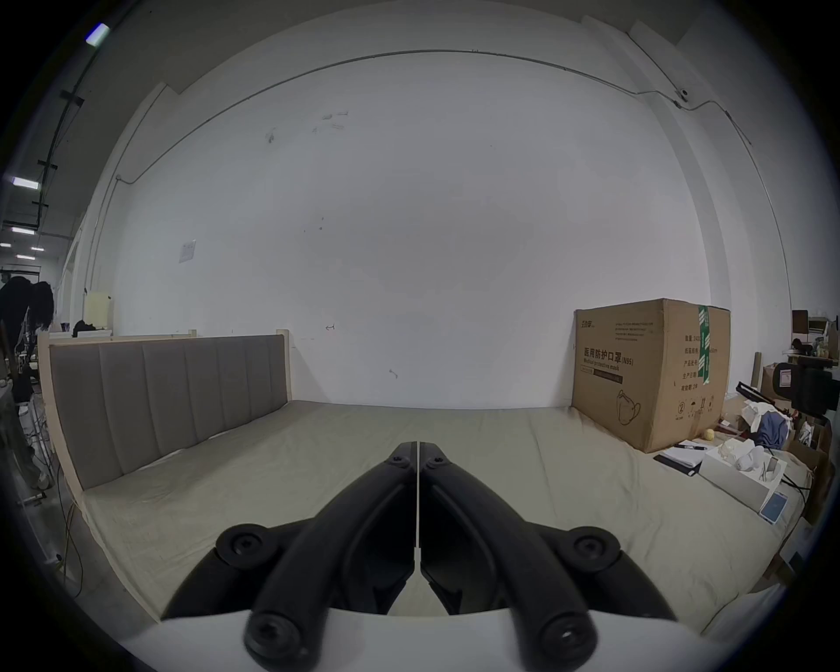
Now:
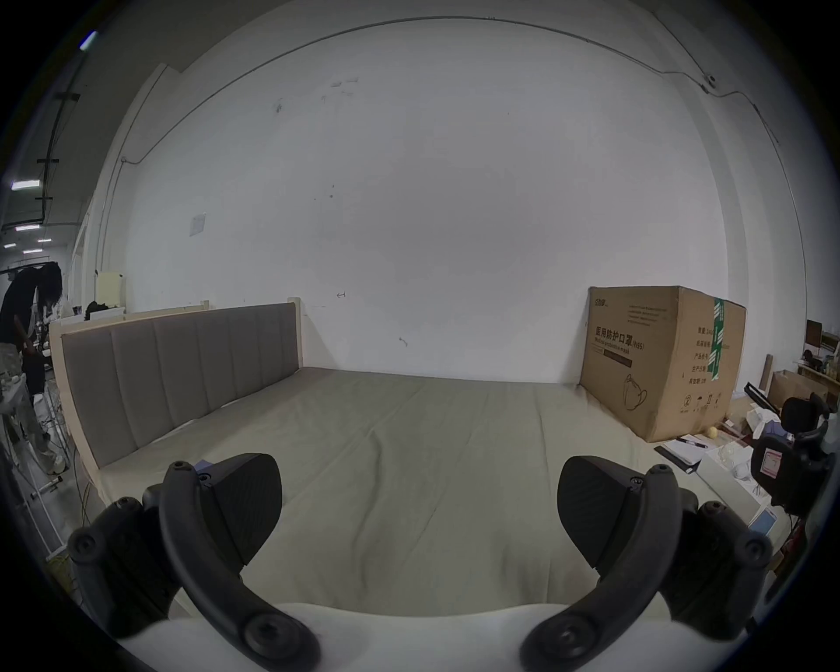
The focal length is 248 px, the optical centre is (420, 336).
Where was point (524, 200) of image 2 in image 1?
[508, 229]
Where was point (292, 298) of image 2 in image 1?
[281, 330]
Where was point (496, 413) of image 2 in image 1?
[491, 439]
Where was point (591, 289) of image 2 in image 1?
[576, 312]
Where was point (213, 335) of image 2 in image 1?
[202, 364]
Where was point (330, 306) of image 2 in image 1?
[319, 339]
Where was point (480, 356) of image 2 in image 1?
[471, 385]
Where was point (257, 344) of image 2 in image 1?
[246, 376]
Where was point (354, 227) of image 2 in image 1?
[343, 260]
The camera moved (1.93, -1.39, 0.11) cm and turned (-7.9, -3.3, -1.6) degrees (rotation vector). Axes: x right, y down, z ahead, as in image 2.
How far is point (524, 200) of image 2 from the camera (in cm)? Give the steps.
In image 1: (508, 229)
Lens distortion: too large to triangulate
Estimated depth: about 101.5 cm
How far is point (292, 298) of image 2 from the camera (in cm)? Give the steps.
In image 1: (281, 330)
Lens distortion: too large to triangulate
Estimated depth: about 124.2 cm
